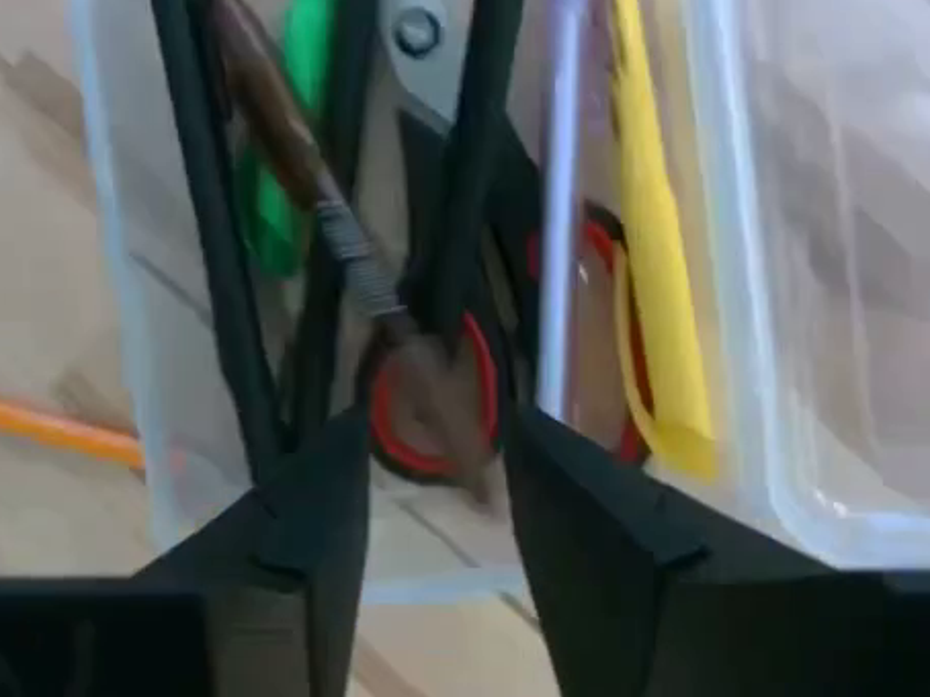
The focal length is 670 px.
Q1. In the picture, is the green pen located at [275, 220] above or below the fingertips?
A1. above

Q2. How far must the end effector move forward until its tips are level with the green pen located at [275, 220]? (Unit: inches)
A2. 2.6

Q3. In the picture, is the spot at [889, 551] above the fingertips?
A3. no

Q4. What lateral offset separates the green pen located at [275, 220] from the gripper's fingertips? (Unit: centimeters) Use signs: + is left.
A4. 3.8

